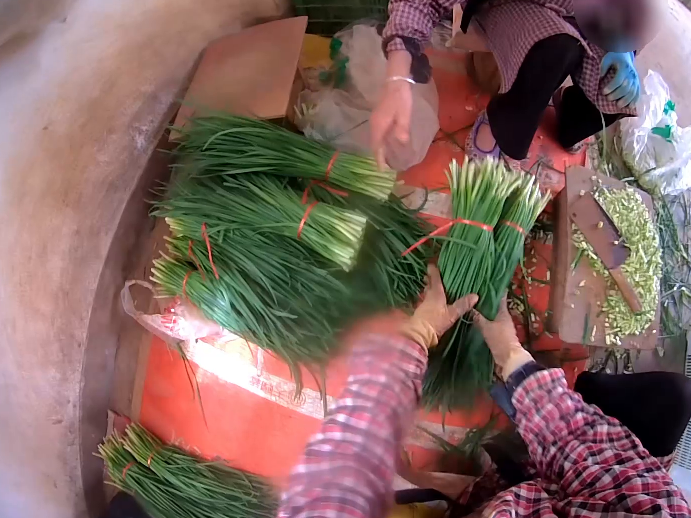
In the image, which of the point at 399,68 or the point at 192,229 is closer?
the point at 399,68

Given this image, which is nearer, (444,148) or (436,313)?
(436,313)

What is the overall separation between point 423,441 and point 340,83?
985 millimetres

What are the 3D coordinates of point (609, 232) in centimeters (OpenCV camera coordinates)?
(59.1, -5.6, 50.1)

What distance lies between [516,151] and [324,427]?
684mm

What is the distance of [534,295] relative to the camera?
64.8 cm

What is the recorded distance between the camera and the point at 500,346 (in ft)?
1.519

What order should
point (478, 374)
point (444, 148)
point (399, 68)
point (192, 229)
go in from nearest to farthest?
point (399, 68)
point (478, 374)
point (192, 229)
point (444, 148)

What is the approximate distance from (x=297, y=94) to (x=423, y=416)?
90.0 cm

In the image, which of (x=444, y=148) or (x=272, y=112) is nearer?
(x=272, y=112)

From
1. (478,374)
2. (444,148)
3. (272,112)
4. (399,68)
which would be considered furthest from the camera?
(444,148)

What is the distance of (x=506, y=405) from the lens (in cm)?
42.0

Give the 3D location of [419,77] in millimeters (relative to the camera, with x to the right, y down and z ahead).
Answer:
(132, -336, 487)

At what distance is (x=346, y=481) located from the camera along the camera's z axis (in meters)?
0.228

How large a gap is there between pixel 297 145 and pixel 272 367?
507 millimetres

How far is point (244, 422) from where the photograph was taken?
2.157 feet

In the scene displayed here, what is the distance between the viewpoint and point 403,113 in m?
0.431

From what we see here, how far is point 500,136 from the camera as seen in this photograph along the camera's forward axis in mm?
614

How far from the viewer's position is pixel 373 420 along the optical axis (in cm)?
31.5

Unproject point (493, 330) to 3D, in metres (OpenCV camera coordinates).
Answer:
(0.259, 0.129, 0.490)

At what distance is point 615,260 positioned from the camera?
483mm

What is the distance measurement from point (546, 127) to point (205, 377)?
1.224 metres

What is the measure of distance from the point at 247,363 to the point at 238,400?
0.099 meters
